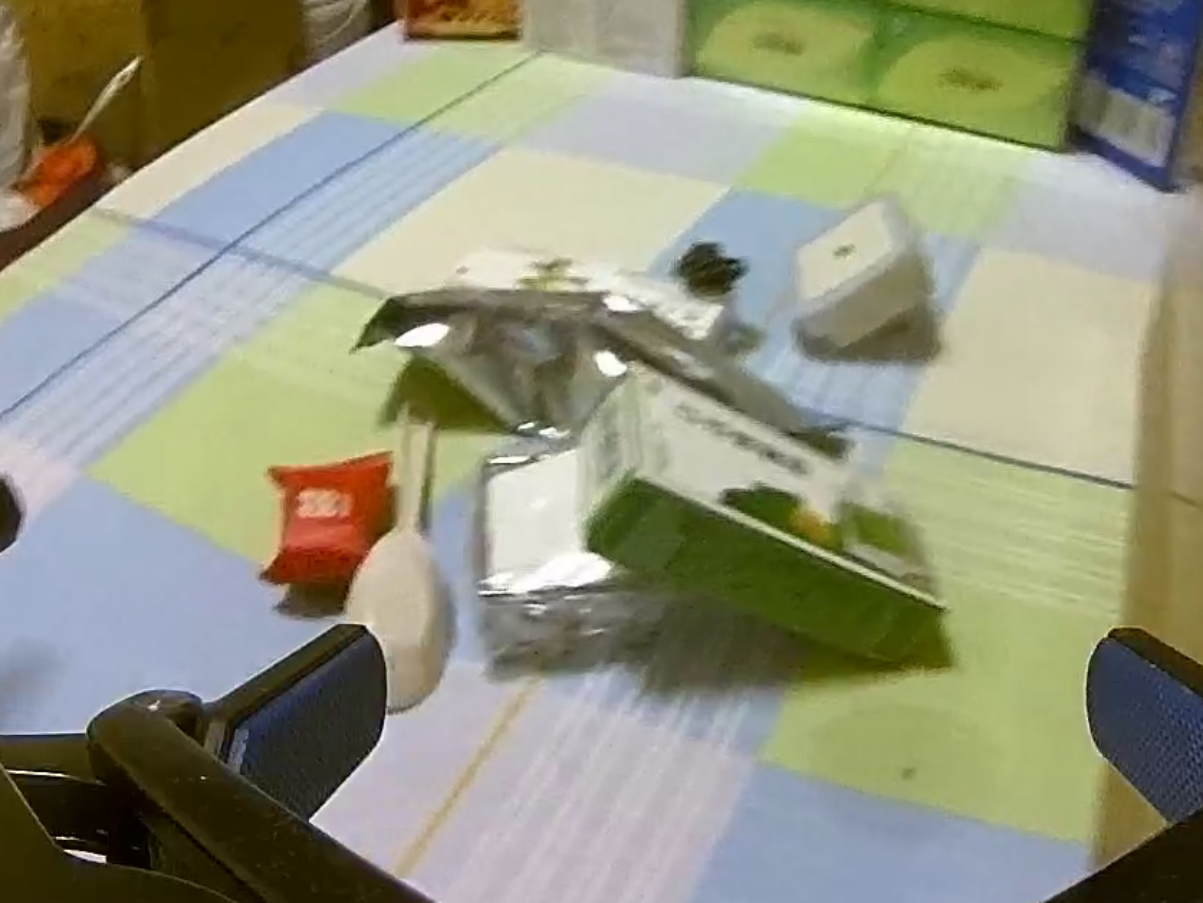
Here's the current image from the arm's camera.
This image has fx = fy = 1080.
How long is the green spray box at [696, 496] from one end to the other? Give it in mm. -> 122 mm
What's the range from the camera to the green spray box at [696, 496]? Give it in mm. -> 289 mm
